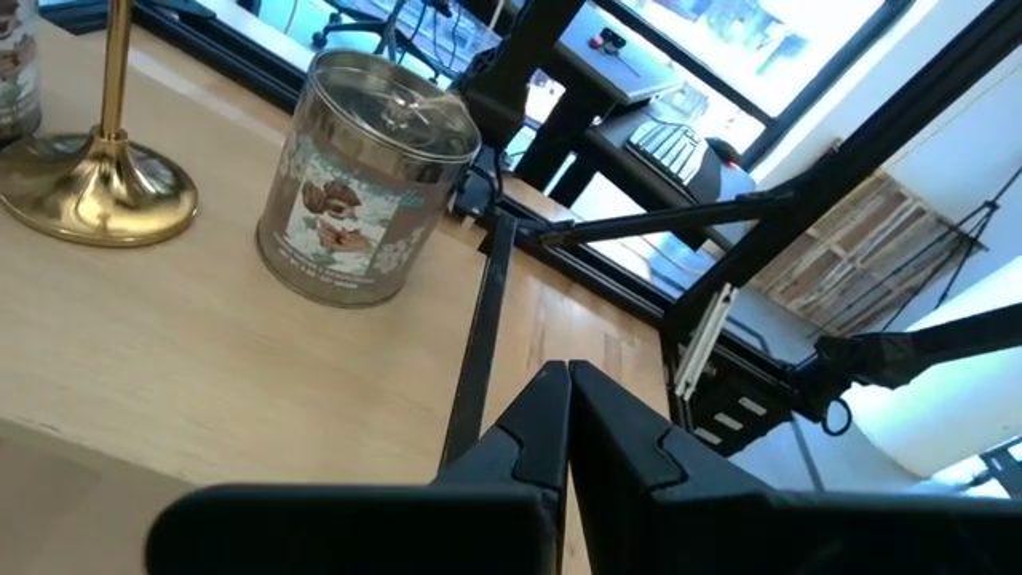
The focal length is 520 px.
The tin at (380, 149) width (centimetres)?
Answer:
7cm
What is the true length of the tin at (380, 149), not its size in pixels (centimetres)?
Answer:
11cm
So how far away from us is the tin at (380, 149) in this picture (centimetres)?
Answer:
20cm
